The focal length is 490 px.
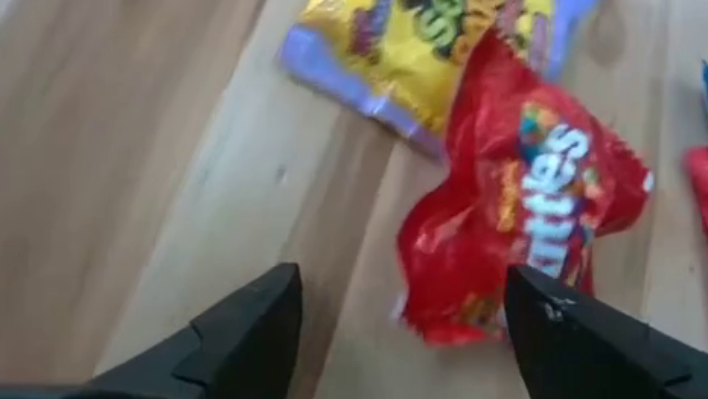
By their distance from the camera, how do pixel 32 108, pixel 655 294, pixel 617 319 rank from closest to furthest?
pixel 617 319 < pixel 32 108 < pixel 655 294

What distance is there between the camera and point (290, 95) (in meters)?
0.120

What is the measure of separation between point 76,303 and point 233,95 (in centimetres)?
5.4

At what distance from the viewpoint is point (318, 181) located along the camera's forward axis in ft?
0.390

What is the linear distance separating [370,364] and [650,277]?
0.104 metres

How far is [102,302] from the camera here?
0.096 meters

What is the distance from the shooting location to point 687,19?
0.641 feet

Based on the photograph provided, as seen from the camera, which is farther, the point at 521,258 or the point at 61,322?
the point at 521,258

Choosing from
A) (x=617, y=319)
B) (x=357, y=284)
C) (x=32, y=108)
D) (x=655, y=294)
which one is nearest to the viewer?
(x=617, y=319)

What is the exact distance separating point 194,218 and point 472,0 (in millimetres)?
92

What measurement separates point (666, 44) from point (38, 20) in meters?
0.204

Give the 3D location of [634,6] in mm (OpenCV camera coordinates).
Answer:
(106, -73, 183)

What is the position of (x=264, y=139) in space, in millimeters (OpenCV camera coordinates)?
(-21, -14, 115)

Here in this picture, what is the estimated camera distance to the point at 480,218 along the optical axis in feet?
0.375

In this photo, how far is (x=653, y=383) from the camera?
2.36 inches

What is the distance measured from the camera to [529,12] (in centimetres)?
14.2

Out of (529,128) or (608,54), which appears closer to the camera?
(529,128)

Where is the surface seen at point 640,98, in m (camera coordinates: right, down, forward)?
(0.103, -0.036, 0.174)

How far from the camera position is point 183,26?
0.113 meters

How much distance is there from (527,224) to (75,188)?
0.099 m

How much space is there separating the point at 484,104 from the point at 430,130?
0.61 inches

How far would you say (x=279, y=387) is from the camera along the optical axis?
0.089 meters

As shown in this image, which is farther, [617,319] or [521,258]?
[521,258]
